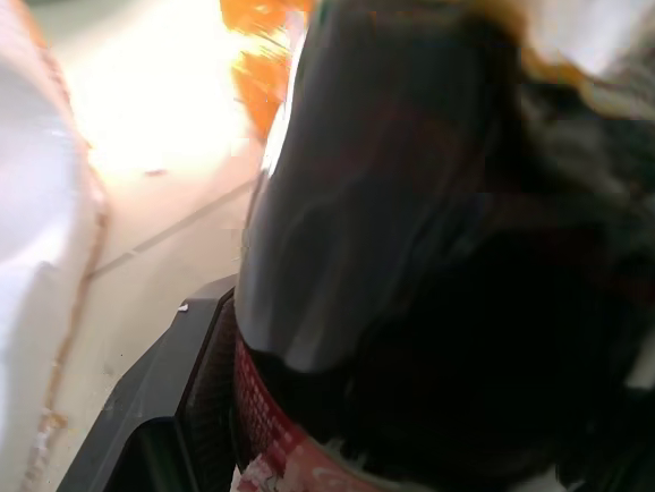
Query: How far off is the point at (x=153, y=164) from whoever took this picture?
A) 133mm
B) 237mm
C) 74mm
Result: B)
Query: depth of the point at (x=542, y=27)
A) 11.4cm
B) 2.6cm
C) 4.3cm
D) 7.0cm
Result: C)
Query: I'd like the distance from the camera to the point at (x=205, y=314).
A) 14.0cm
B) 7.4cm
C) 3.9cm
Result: B)
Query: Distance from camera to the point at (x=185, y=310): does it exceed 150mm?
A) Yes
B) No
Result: B)
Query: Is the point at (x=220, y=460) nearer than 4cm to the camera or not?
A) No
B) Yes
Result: A)
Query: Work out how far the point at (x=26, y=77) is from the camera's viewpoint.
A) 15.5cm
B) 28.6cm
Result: A)
